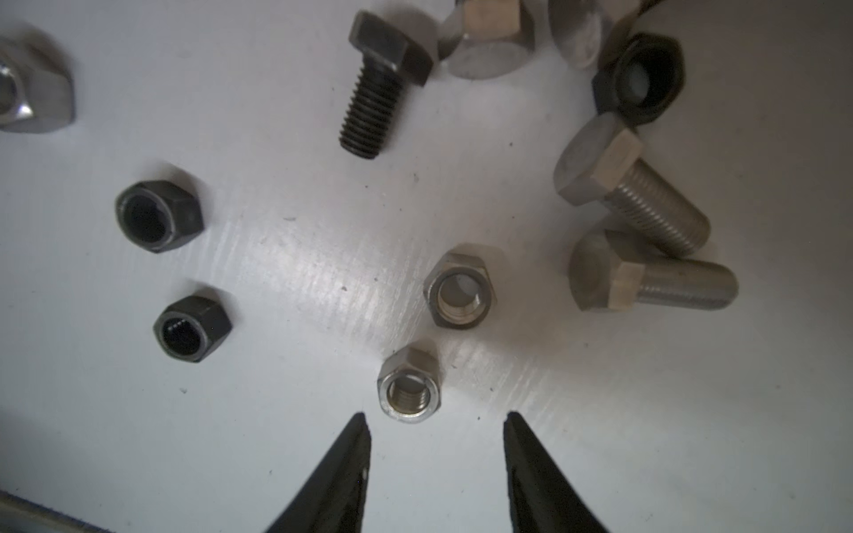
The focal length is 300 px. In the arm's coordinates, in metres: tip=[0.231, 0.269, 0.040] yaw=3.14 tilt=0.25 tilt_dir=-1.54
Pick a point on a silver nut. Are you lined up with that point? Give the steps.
Silver nut: at (409, 390)
Going straight down, the gripper lands at: (432, 393)
Error right in the picture: about -0.010 m
Error up in the picture: about -0.003 m
Picture right, in the arm's axes = (cos(yaw), sin(yaw)) = (cos(3.14), sin(3.14)) = (-1.000, 0.002)
Picture up, in the arm's axes = (-sin(yaw), cos(yaw)) = (-0.002, -1.000)
Move = error right * picture right + error up * picture up = -0.010 * (-1.000, 0.002) + (-0.003) * (-0.002, -1.000) = (0.010, 0.003) m
Goal = tip + move = (0.231, 0.269) + (0.010, 0.003) = (0.241, 0.272) m
Distance to move = sqrt(0.010^2 + 0.003^2) = 0.010 m
Lined up (within 0.02 m)? 0.010 < 0.02, so yes
